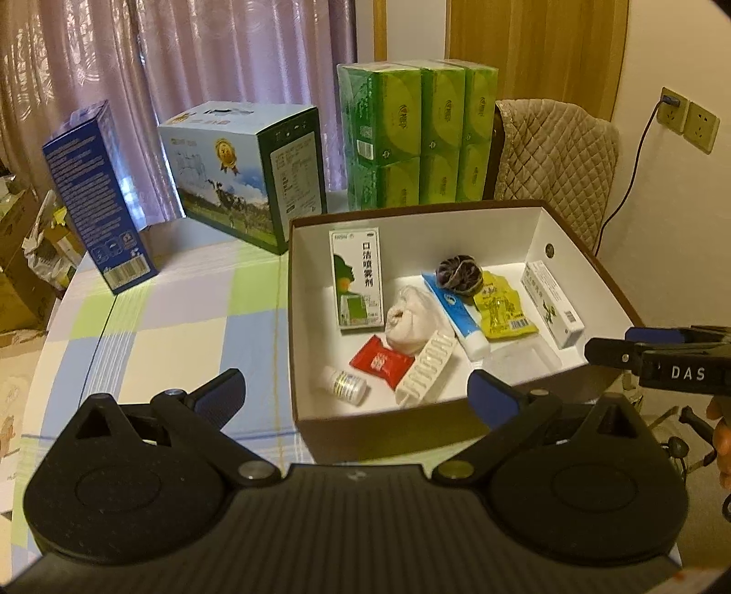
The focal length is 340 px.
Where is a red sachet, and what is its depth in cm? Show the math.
Location: (382, 361)
Edge pixels: (373, 376), (389, 348)
Apparent size = √((389 - 373)² + (376 - 348)²) = 32 px
Real size ≈ 3.4 cm
Distance from the camera = focal length · real size / apparent size = 340 · 3.4 / 32 = 36.1 cm
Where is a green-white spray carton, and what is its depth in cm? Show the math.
Location: (357, 279)
Edge pixels: (353, 229), (360, 328)
Apparent size = √((360 - 353)² + (328 - 229)²) = 99 px
Real size ≈ 11.5 cm
Distance from the camera = focal length · real size / apparent size = 340 · 11.5 / 99 = 39.5 cm
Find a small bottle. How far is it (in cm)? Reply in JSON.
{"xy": [345, 384], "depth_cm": 34.9}
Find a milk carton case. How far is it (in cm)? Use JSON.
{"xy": [242, 169], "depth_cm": 43.1}
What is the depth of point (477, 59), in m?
0.499
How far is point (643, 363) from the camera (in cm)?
14.7
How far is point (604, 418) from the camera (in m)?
0.069
